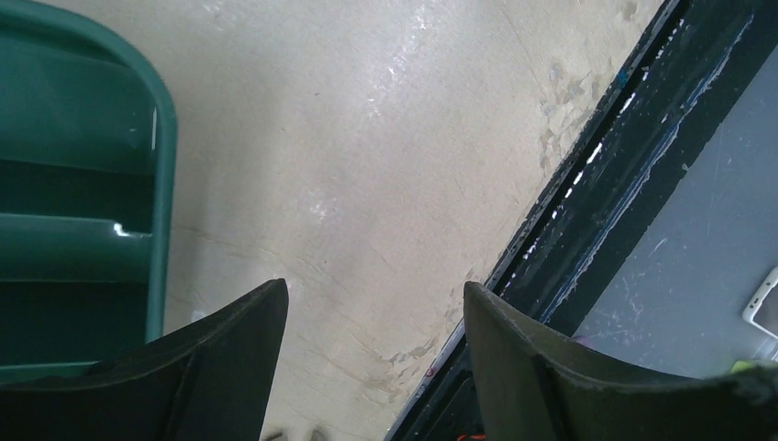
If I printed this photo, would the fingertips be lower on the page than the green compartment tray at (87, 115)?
Yes.
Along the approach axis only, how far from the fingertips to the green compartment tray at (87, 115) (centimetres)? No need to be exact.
Approx. 7 centimetres.
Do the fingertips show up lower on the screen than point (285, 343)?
No.
